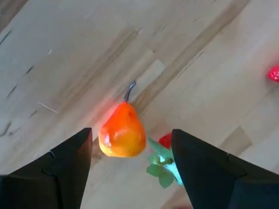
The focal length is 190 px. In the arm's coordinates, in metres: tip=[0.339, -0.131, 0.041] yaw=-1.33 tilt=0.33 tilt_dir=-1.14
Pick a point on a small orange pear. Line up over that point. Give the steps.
Small orange pear: pixel (122, 133)
Where the gripper would land: (131, 138)
Gap right in the image ≈ -0.005 m
Gap up in the image ≈ 0.003 m
Image right, in the arm's axes = (cos(yaw), sin(yaw)) = (cos(-1.33), sin(-1.33)) = (0.238, -0.971)
Image up, in the arm's axes = (-sin(yaw), cos(yaw)) = (0.971, 0.238)
Move = gap right × image right + gap up × image up = -0.005 × (0.238, -0.971) + 0.003 × (0.971, 0.238) = (0.002, 0.006) m
New position = tip + move = (0.339, -0.131) + (0.002, 0.006) = (0.341, -0.125) m
Distance to move = √(0.002² + 0.006²) = 0.006 m
Lined up already (within 0.02 m)? 0.006 < 0.02, so yes
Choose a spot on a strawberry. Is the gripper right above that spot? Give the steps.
Strawberry: pixel (163, 152)
Where the gripper would land: (131, 138)
Gap right in the image ≈ 0.033 m
Gap up in the image ≈ -0.022 m
Image right, in the arm's axes = (cos(yaw), sin(yaw)) = (cos(-1.33), sin(-1.33)) = (0.238, -0.971)
Image up, in the arm's axes = (-sin(yaw), cos(yaw)) = (0.971, 0.238)
Move = gap right × image right + gap up × image up = 0.033 × (0.238, -0.971) + (-0.022) × (0.971, 0.238) = (-0.014, -0.037) m
New position = tip + move = (0.339, -0.131) + (-0.014, -0.037) = (0.325, -0.168) m
Distance to move = √((-0.014)² + (-0.037)²) = 0.040 m
Lined up (within 0.02 m)? 0.040 ≥ 0.02, so no
